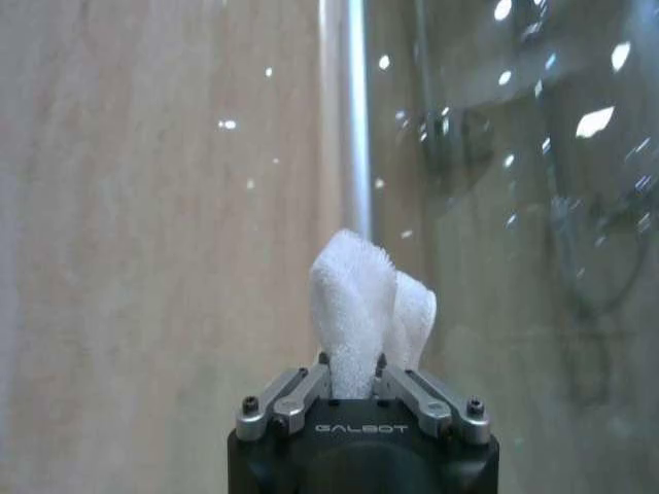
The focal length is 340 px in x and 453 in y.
**Question:** What distance separates the point at [440, 98] from the point at [232, 278]?
a) 235 mm
b) 417 mm
c) 132 mm
**Answer:** b

**Question:** How far off is the point at [18, 70] from the point at [111, 318]?
a) 57 mm
b) 109 mm
**Answer:** b

**Question:** From the camera, how far is the point at [402, 48]?
a) 574 mm
b) 382 mm
**Answer:** a

**Question:** Which is more close to camera, the point at [111, 318] or the point at [150, 54]?
a) the point at [150, 54]
b) the point at [111, 318]
**Answer:** b

**Question:** Estimate how far from the lens the point at [18, 70] is.
a) 175 mm
b) 321 mm
**Answer:** a

**Question:** The point at [232, 278] or the point at [440, 98]: which one is farther away from the camera?
a) the point at [232, 278]
b) the point at [440, 98]
**Answer:** b

**Question:** From where this photo was taken, how far away is the point at [347, 34]?
a) 593 mm
b) 981 mm
c) 1621 mm
d) 2680 mm
**Answer:** a

